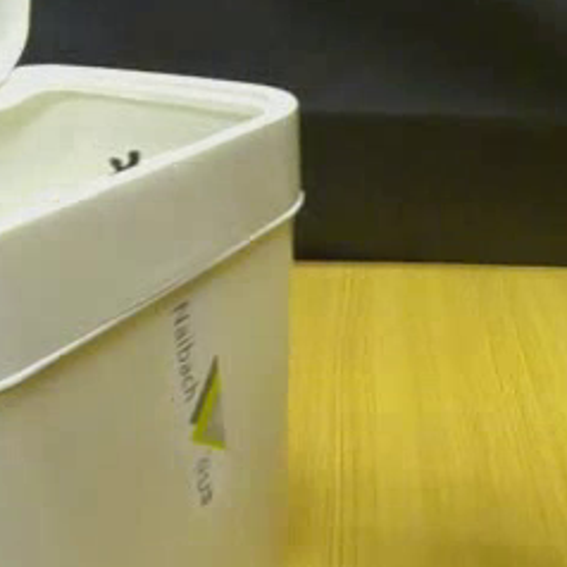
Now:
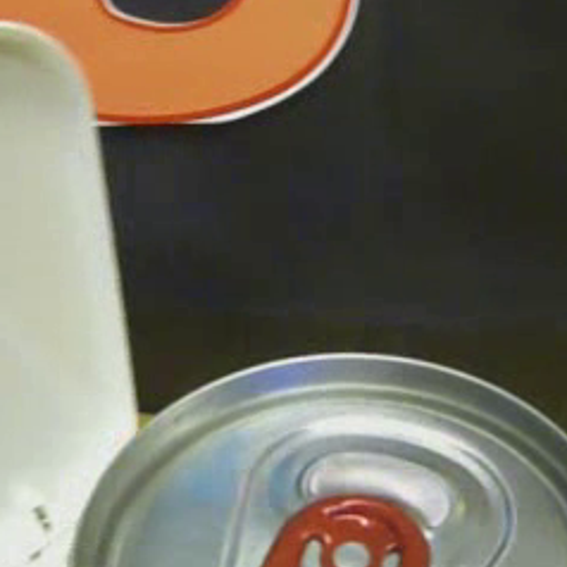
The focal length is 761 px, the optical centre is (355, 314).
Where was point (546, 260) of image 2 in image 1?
[354, 54]
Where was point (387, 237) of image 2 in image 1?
[230, 38]
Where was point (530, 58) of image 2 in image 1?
out of view
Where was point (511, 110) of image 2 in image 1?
out of view
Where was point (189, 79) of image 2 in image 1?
out of view
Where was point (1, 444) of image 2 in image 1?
out of view
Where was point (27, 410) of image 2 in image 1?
out of view
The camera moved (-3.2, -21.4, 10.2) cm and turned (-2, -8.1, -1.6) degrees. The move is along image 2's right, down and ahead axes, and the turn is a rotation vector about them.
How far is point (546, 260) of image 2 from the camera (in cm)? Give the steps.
Match in image 1: (354, 54)
Lens distortion: too large to triangulate
Estimated depth: about 45.3 cm
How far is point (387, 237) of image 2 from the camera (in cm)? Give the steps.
Match in image 1: (230, 38)
Lens distortion: too large to triangulate
Estimated depth: about 45.5 cm
